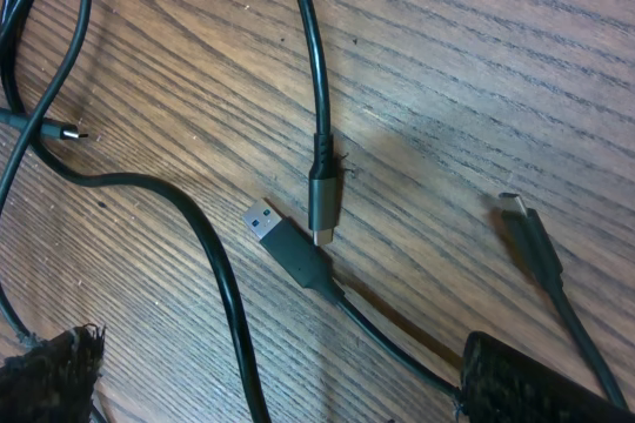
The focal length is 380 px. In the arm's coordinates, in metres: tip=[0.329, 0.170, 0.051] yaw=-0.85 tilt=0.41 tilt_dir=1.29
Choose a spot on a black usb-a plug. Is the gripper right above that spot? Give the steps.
Black usb-a plug: pixel (293, 250)
Spot straight below the gripper: (317, 290)
Offset right in the picture ≈ -0.009 m
Offset up in the picture ≈ 0.014 m
Picture right, in the arm's axes = (cos(yaw), sin(yaw)) = (cos(-0.85), sin(-0.85)) = (0.660, -0.751)
Picture up, in the arm's axes = (-sin(yaw), cos(yaw)) = (0.751, 0.660)
Move = offset right * picture right + offset up * picture up = -0.009 * (0.660, -0.751) + 0.014 * (0.751, 0.660) = (0.005, 0.016) m
Target = tip + move = (0.329, 0.170) + (0.005, 0.016) = (0.334, 0.186) m
Distance to move = sqrt(0.005^2 + 0.016^2) = 0.017 m
Lined up (within 0.02 m)? 0.017 < 0.02, so yes
